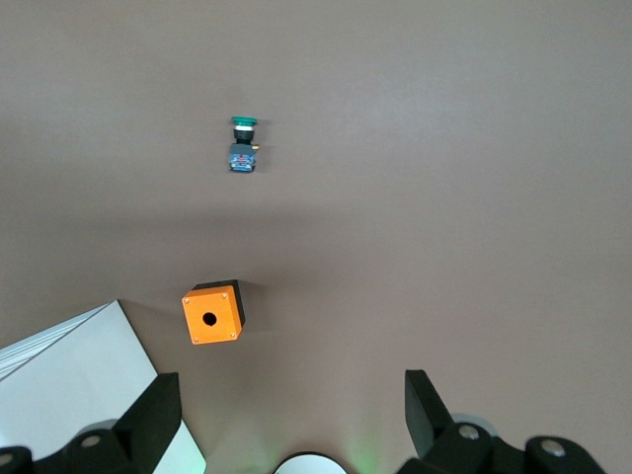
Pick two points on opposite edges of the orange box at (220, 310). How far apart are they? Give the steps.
Actual size: about 8.7 cm
Endpoints: (185, 316), (242, 308)
Size in the image = sqrt((242 - 185)^2 + (316 - 308)^2) = 58 px
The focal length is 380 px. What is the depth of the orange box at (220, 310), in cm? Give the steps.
Depth = focal length * actual size / size in the image = 380 * 8.7 / 58 = 57.0 cm
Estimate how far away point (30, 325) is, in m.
0.661
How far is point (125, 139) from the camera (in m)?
0.586
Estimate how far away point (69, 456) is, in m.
0.098
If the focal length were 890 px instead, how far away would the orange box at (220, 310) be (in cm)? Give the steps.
Depth = focal length * actual size / size in the image = 890 * 8.7 / 58 = 133.5 cm
